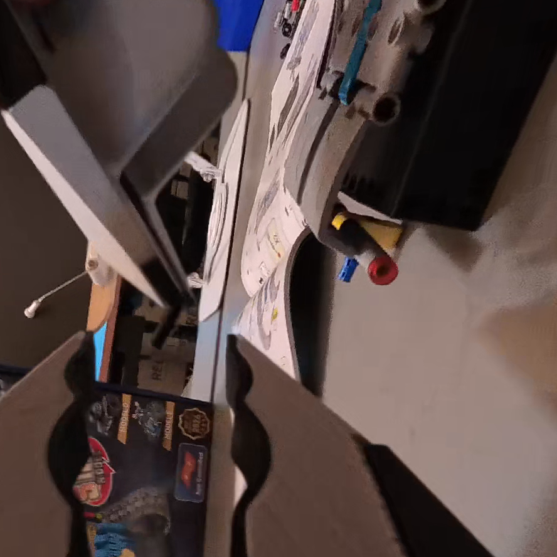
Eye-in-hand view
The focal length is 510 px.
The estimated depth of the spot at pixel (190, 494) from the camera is 42 cm.
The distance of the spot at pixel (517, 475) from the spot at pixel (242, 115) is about 53 cm.
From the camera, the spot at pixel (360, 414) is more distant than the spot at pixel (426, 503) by 11 cm.
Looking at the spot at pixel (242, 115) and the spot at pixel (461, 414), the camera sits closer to the spot at pixel (461, 414).
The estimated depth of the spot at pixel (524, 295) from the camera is 13 cm.
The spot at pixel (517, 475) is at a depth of 12 cm.
